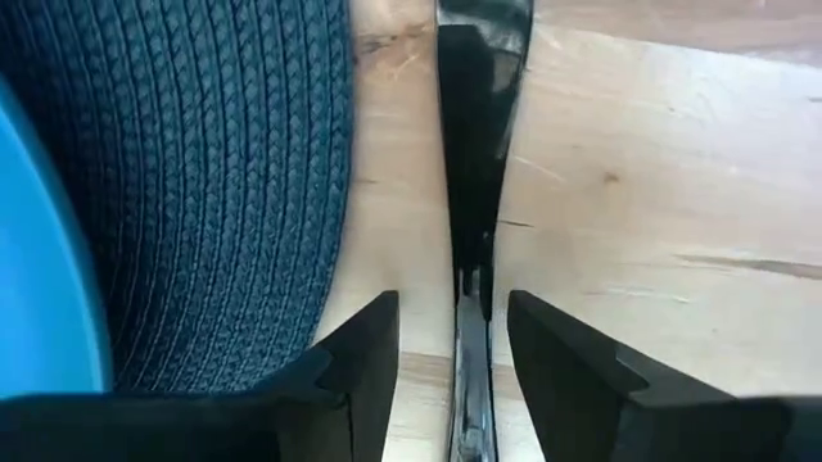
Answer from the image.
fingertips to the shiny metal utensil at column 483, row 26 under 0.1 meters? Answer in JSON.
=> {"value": true}
